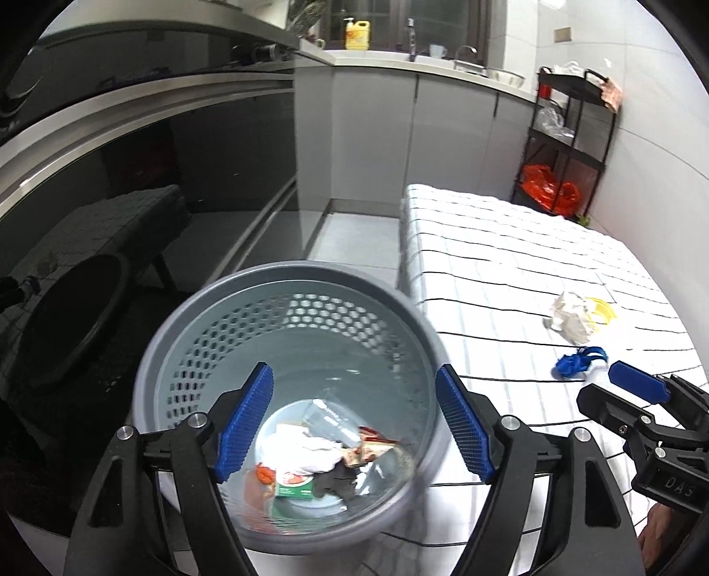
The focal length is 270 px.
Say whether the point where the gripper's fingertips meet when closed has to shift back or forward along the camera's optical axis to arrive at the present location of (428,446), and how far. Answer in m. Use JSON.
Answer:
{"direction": "forward", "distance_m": 0.025}

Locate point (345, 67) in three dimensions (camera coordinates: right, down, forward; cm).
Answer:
(-4.0, -95.4, 83.1)

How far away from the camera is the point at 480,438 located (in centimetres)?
6.7

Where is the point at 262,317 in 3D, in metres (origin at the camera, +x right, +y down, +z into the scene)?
(-0.110, 0.025, 0.310)

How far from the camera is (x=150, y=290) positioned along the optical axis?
25.5 centimetres

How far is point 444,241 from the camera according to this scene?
14.90 inches

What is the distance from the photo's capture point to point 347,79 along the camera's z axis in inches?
34.29

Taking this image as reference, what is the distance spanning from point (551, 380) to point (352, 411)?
287mm

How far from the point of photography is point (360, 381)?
1.138 ft

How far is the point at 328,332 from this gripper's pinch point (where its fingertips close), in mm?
203

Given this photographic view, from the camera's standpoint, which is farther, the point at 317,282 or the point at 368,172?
the point at 368,172

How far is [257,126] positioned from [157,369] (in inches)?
18.06

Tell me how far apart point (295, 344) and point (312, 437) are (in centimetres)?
15.1

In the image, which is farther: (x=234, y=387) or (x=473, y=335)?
(x=234, y=387)

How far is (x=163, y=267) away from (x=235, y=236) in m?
0.186

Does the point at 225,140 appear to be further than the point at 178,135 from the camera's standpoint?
Yes

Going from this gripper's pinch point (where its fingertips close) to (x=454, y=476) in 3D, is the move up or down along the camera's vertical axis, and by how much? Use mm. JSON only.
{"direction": "down", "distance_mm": 94}

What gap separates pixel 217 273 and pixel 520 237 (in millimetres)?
525

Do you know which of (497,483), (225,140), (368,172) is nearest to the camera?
(497,483)

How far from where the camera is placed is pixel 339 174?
1196 millimetres

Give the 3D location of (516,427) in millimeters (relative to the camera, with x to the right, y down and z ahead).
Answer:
(50, 40, 66)

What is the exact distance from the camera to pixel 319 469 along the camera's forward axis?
30.6cm

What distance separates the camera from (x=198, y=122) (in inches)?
10.43

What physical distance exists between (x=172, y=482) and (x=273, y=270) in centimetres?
22.5

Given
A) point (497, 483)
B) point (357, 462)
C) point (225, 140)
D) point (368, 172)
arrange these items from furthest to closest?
1. point (368, 172)
2. point (225, 140)
3. point (357, 462)
4. point (497, 483)

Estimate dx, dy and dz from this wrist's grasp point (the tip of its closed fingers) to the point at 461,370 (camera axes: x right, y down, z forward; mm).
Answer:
(94, 30, 92)

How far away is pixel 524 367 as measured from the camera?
225 mm
